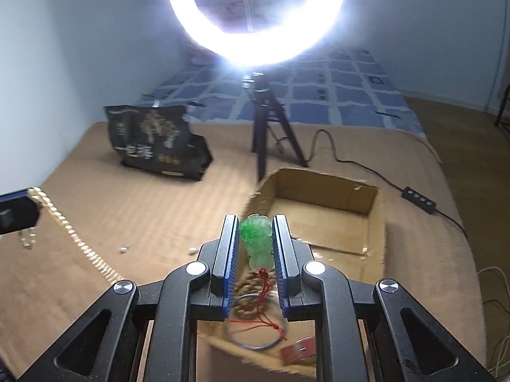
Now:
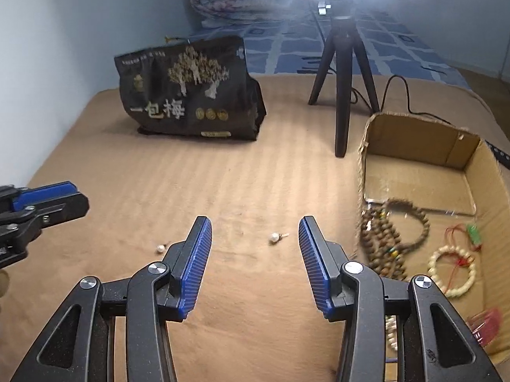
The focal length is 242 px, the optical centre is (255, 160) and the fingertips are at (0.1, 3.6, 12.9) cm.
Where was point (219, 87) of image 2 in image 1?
[174, 140]
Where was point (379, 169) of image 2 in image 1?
[282, 210]
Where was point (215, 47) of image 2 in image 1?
[170, 112]
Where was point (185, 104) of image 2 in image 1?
[152, 149]
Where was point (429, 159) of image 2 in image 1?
[331, 204]
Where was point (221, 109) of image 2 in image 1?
[175, 156]
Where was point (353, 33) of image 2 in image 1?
[272, 100]
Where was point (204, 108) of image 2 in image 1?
[164, 154]
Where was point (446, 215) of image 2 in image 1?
[332, 252]
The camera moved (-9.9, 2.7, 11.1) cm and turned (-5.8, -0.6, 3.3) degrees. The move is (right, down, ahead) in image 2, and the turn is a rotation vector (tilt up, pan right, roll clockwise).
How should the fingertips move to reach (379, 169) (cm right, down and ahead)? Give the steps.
Same point in image 1: (282, 210)
Lens distortion: too large to triangulate
Depth ≈ 26.3 cm
Right of the camera ≈ 14.9 cm
Down from the camera ≈ 1.1 cm
From the fingertips = (right, down, depth) - fingertips = (14.9, 1.1, 26.3) - (0.1, 3.6, 12.9) = (14.8, -2.5, 13.4) cm
Would the fingertips close on that exact spot? no
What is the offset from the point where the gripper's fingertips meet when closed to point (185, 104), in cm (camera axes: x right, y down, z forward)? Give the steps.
Same point in image 1: (152, 149)
Lens distortion: too large to triangulate
Depth ≈ 33.9 cm
Right of the camera ≈ -10.2 cm
Down from the camera ≈ -8.2 cm
From the fingertips = (right, down, depth) - fingertips = (-10.2, -8.2, 33.9) - (0.1, 3.6, 12.9) = (-10.3, -11.8, 21.0) cm
Would the fingertips close on that exact spot? no
